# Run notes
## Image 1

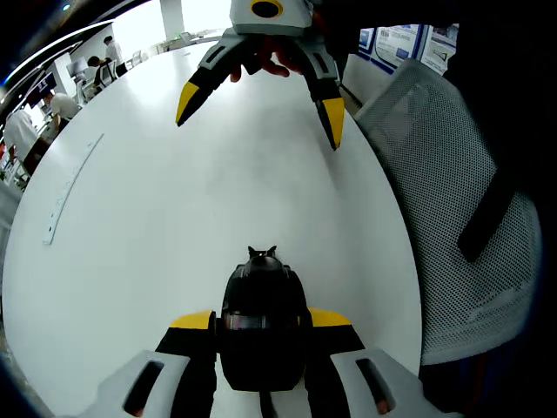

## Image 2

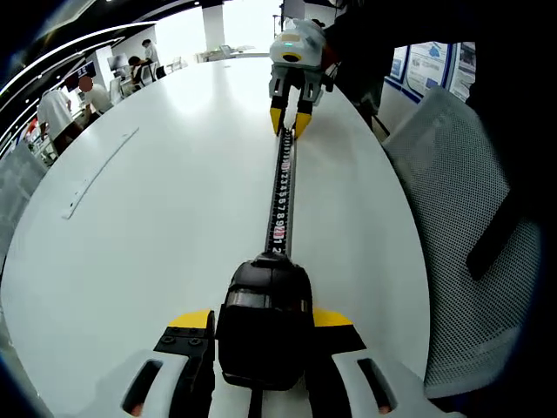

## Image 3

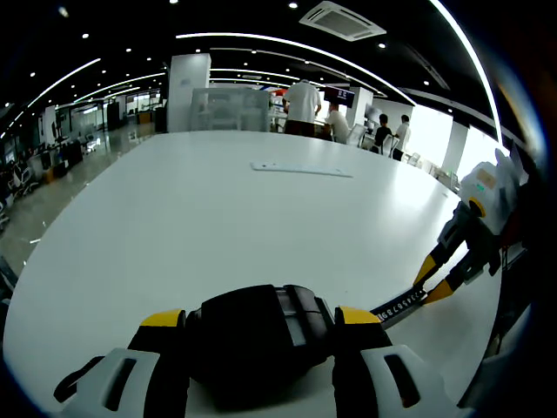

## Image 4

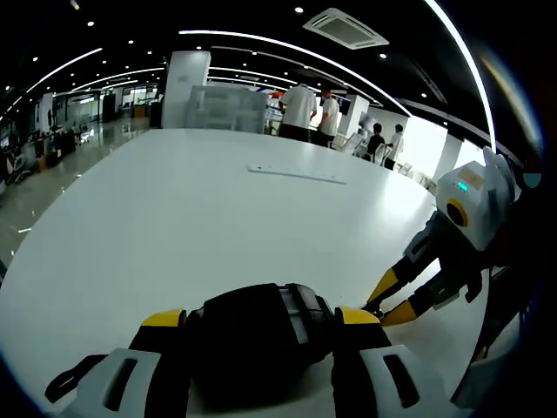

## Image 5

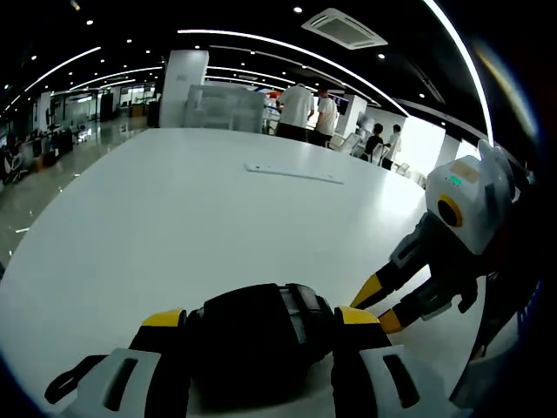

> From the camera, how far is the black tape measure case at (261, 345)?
59 mm
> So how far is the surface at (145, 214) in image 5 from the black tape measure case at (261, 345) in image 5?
240 mm
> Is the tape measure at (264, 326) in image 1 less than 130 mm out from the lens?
Yes
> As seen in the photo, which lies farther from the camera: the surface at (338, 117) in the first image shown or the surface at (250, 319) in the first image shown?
The surface at (338, 117) in the first image shown
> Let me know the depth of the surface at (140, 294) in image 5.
130 mm
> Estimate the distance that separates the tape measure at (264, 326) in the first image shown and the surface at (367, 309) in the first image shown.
137 mm
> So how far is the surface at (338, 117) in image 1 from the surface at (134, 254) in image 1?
252 mm
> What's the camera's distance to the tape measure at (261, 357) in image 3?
60 mm
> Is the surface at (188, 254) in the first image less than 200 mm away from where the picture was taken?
Yes
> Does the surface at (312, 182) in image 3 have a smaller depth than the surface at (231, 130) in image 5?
Yes
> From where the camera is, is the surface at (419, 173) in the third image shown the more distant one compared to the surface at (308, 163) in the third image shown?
Yes
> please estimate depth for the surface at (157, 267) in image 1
162 mm
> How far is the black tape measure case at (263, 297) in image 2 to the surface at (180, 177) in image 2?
228 mm
